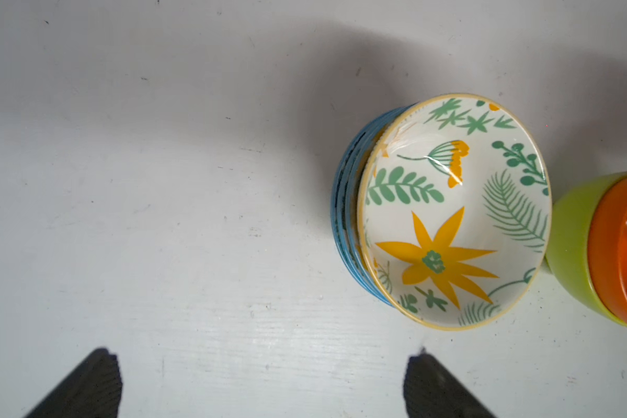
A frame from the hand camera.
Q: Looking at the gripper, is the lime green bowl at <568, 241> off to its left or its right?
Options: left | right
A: right
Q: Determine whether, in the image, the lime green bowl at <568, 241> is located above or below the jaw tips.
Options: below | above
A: above
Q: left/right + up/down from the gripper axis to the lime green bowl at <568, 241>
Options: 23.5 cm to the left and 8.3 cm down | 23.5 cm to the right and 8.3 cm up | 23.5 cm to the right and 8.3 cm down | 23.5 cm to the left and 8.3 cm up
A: 23.5 cm to the right and 8.3 cm down
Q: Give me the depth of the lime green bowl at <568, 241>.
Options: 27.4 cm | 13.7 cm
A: 27.4 cm
